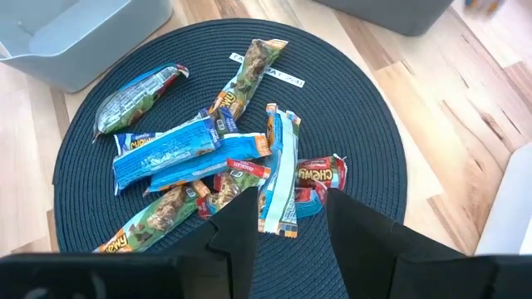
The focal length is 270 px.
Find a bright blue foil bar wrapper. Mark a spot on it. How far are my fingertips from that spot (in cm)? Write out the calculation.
Where the fingertips would meet: pixel (292, 197), depth: about 10.9 cm
Bright blue foil bar wrapper: pixel (191, 139), depth: about 25.4 cm
Ahead = object depth - fingertip depth = 25.4 - 10.9 = 14.5 cm
Right of the fingertips: about -8.1 cm
Down from the fingertips: about -3.0 cm
Straight-line distance = sqrt(ahead^2 + right^2 + down^2) = sqrt(14.5^2 + (-8.1)^2 + (-3.0)^2) = 16.9 cm
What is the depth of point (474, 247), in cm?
25.0
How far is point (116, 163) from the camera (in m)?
0.276
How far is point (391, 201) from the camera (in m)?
0.266
